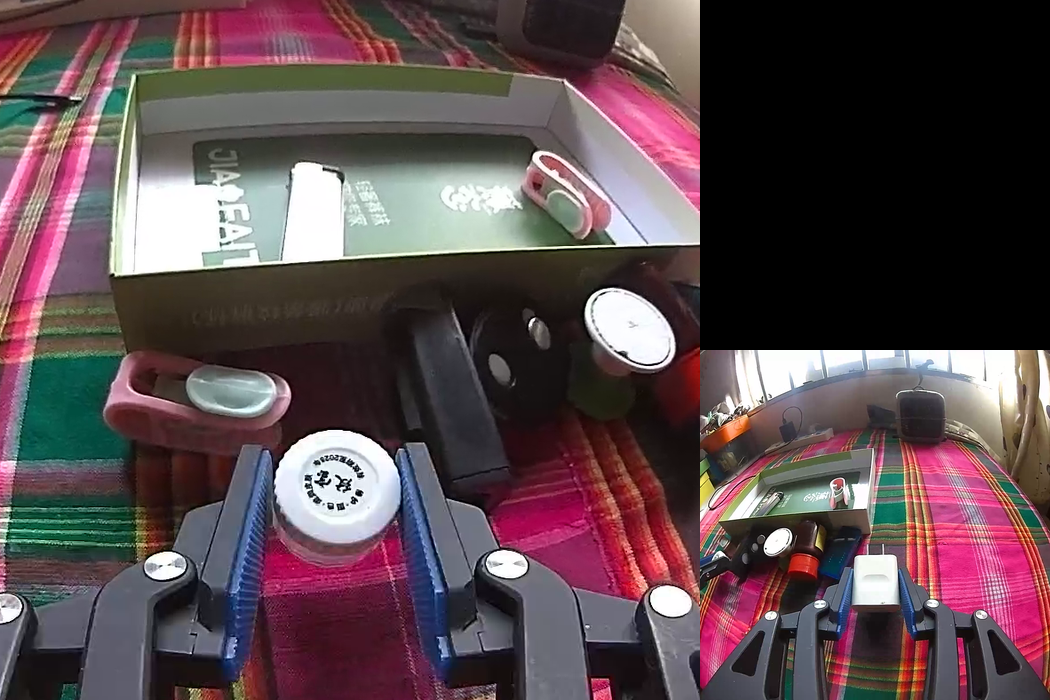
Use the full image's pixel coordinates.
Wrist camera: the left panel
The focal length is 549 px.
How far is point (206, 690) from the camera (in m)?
0.104
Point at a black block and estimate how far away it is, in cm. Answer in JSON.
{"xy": [450, 390], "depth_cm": 14.0}
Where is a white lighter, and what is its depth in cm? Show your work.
Pixel: (313, 210)
Edge pixels: (286, 212), (343, 212)
Size in the image = 343 − 286 = 57 px
Actual size ≈ 2.1 cm
Depth = focal length × actual size ÷ size in the image = 549 × 2.1 ÷ 57 = 20.2 cm
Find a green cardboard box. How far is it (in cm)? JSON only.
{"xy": [329, 306], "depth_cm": 16.0}
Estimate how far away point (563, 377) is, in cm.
16.9
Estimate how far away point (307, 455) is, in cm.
11.4
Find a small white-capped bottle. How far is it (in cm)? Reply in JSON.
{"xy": [337, 488], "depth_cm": 11.0}
